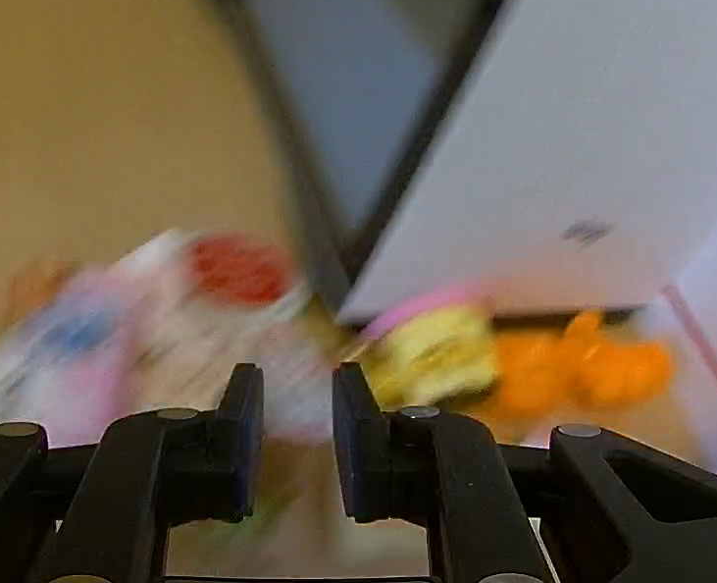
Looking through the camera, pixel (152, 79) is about 39.4 centimeters away.
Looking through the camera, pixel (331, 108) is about 31.6 centimeters away.
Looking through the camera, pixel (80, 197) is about 31.2 centimeters away.
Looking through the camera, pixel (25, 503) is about 8.0 centimeters away.
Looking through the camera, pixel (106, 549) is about 6.8 centimeters away.
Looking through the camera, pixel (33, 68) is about 36.1 centimeters away.
